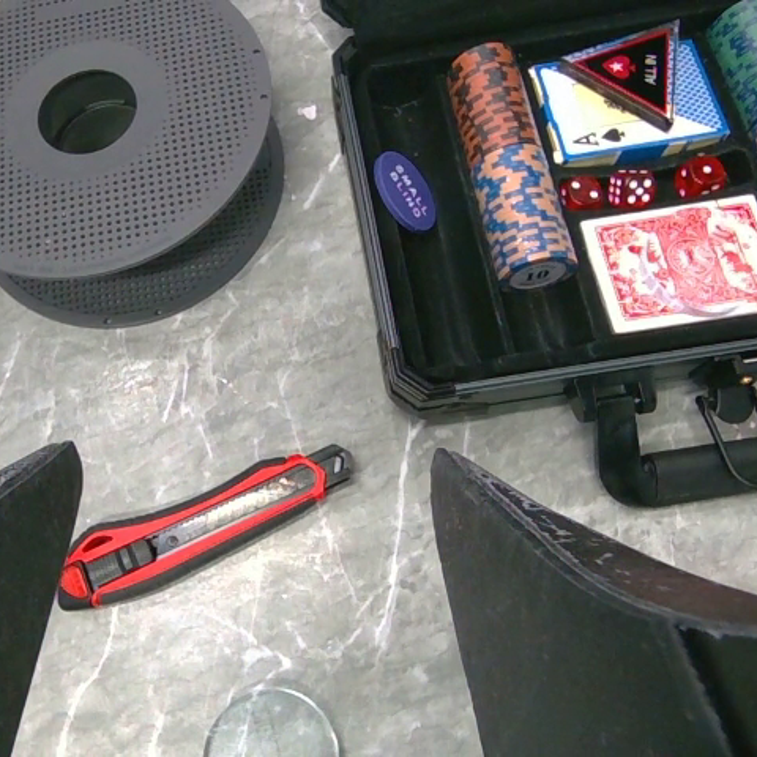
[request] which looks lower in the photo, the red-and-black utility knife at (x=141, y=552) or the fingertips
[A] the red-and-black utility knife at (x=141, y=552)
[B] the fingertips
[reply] A
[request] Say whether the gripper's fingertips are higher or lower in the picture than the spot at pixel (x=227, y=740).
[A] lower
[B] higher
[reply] B
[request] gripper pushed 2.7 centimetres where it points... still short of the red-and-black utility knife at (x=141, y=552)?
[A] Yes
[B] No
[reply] A
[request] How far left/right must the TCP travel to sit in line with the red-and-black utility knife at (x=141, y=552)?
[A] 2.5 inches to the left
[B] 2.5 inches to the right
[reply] A
